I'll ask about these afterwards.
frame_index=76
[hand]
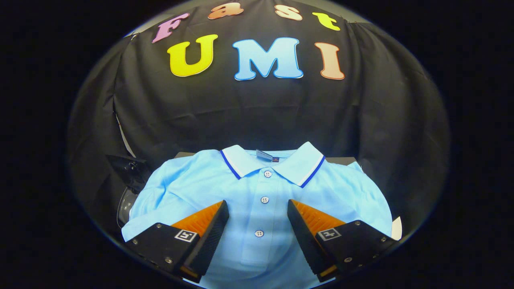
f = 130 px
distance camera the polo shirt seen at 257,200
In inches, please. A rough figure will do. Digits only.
6

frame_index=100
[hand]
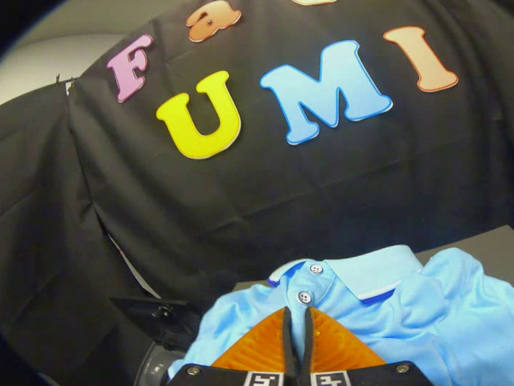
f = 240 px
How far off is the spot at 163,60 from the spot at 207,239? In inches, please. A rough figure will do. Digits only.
34

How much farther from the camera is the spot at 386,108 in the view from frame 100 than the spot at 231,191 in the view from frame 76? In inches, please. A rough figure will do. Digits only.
17

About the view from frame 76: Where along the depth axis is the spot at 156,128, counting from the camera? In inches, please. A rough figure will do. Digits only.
26

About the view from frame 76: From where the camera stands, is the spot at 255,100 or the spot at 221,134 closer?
spot at 255,100

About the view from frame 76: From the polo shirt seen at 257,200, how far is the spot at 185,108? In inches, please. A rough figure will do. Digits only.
29

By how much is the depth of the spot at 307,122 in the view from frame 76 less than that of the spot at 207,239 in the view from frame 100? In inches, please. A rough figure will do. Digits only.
8

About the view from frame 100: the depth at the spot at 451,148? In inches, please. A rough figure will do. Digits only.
22

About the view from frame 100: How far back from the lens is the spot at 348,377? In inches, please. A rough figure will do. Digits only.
2

